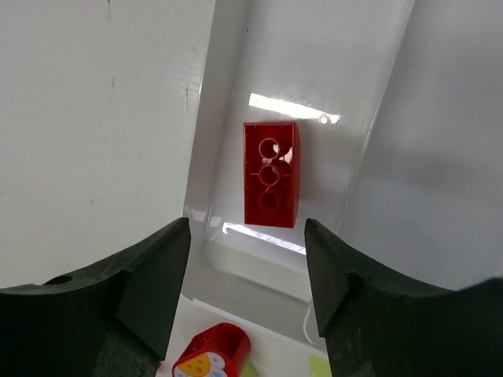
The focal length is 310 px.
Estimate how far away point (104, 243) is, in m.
0.277
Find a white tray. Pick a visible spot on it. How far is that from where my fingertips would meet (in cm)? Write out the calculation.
Where the fingertips would meet: at (246, 225), depth: about 14.9 cm
White tray: at (310, 62), depth: about 18.7 cm
Ahead = object depth - fingertip depth = 18.7 - 14.9 = 3.8 cm
Right of the fingertips: about 3.7 cm
Down from the fingertips: about -9.4 cm
Distance = sqrt(ahead^2 + right^2 + down^2) = sqrt(3.8^2 + 3.7^2 + (-9.4)^2) = 10.8 cm
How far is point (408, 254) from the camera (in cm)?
19.6
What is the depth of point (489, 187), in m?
0.173
